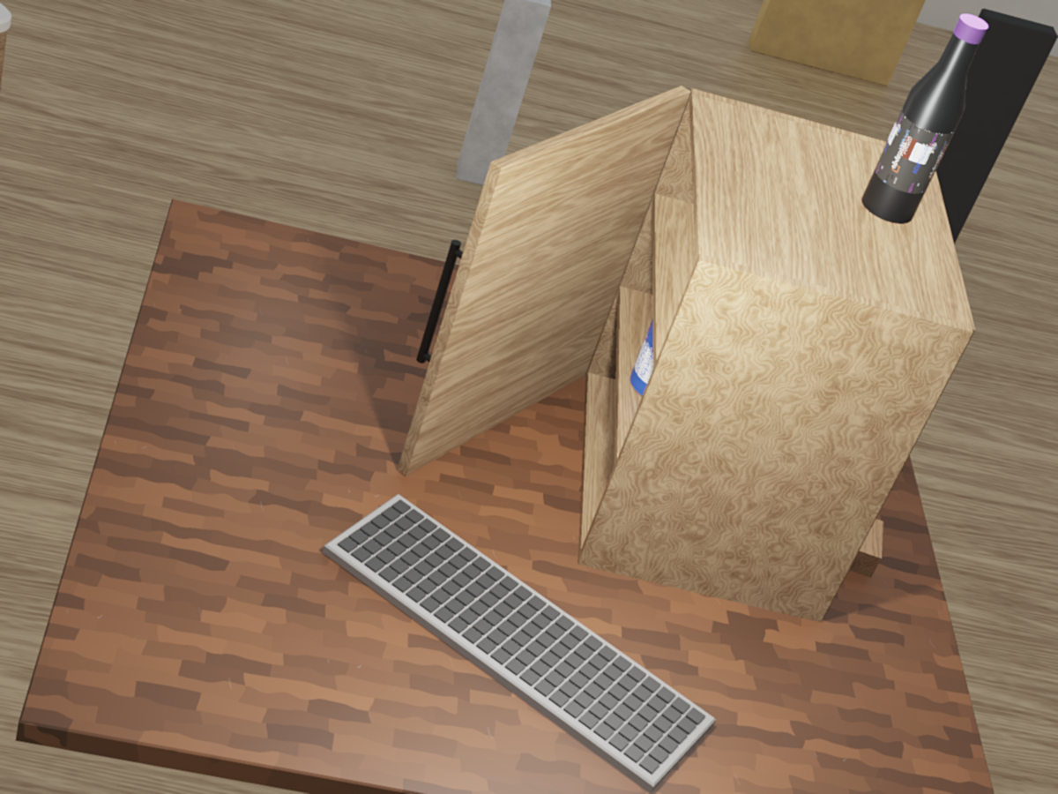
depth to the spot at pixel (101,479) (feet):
6.5
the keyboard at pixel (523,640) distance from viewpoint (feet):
6.3
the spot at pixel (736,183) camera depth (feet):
6.4
